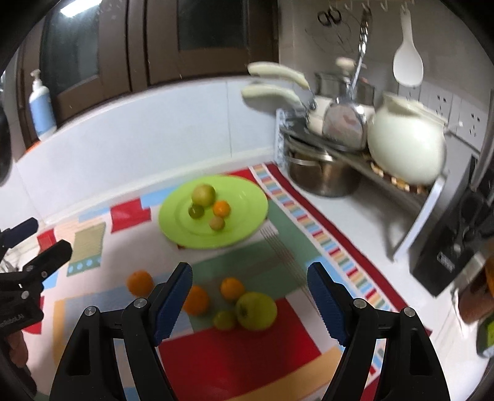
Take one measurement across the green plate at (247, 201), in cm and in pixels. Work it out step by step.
Actual size ≈ 21.6 cm
Edge pixels: (158, 221), (267, 203)
Size in pixels = √((267 − 158)² + (221 − 203)²) = 110 px
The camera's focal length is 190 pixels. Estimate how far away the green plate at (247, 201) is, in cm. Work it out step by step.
Depth = focal length × actual size / size in pixels = 190 × 21.6 / 110 = 37.3 cm
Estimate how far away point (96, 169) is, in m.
0.325
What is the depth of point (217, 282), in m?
0.263
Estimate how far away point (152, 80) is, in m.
0.323
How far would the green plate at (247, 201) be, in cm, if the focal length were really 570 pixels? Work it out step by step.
Depth = focal length × actual size / size in pixels = 570 × 21.6 / 110 = 111.9 cm
